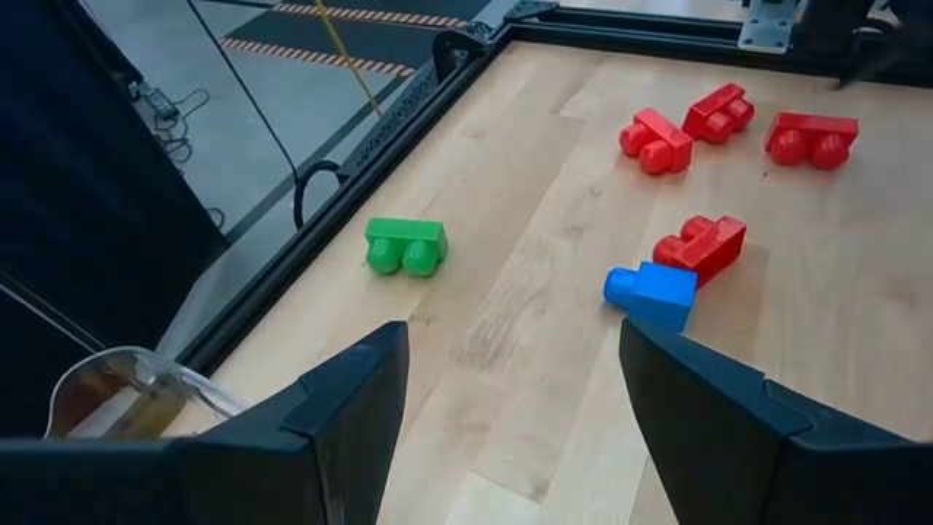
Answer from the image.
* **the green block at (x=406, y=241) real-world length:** 6 centimetres
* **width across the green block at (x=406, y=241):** 4 centimetres
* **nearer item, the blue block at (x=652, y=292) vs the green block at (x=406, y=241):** The blue block
